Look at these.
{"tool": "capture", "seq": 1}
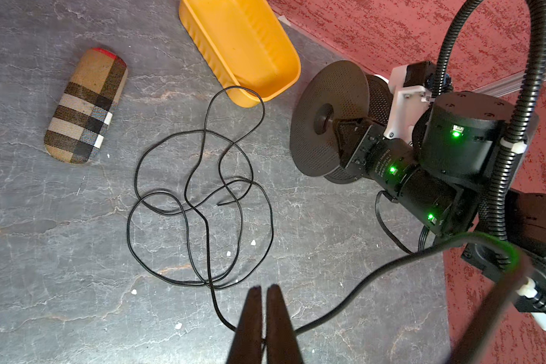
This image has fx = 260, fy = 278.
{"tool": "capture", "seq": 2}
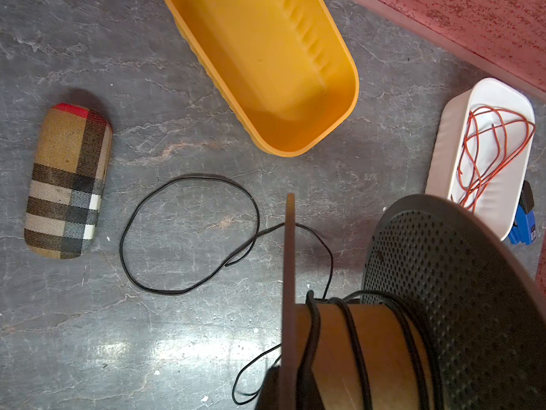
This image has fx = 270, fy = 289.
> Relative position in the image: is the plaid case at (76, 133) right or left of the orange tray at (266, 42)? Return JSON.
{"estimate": "left"}
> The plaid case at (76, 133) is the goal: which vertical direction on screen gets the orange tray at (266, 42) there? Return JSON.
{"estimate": "down"}
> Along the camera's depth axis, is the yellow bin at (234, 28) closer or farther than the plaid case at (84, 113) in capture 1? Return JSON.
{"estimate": "farther"}
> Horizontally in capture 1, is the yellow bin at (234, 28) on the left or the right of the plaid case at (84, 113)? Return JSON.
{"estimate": "right"}
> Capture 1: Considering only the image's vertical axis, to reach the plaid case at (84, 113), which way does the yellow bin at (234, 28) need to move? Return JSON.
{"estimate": "down"}
